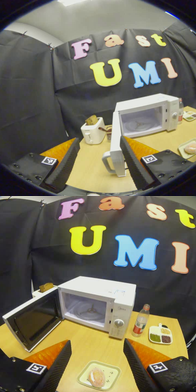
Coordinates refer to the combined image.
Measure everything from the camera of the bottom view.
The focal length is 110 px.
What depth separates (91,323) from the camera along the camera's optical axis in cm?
58.5

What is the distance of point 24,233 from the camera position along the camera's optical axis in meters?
0.750

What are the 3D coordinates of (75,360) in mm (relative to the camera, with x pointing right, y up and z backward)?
(-101, -334, -384)

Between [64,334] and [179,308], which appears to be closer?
[64,334]

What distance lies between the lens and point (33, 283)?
961mm

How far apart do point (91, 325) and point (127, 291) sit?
29.3 centimetres

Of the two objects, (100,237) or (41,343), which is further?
(100,237)

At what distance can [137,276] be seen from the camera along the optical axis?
0.797 m

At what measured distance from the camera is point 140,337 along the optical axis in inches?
21.23

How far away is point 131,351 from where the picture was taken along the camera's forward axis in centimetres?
10.8

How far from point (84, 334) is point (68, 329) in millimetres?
101

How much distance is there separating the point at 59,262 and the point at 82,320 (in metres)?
0.651

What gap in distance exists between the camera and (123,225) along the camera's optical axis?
68.0cm

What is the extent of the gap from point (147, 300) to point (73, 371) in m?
0.783

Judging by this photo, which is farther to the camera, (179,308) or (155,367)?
(179,308)

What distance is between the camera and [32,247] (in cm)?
84.9

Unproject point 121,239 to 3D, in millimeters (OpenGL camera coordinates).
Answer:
(189, 490, -731)

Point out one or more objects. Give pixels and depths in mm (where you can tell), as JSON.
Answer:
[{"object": "microwave oven", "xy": [96, 303]}, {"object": "doughnut", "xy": [97, 377], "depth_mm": 294}]
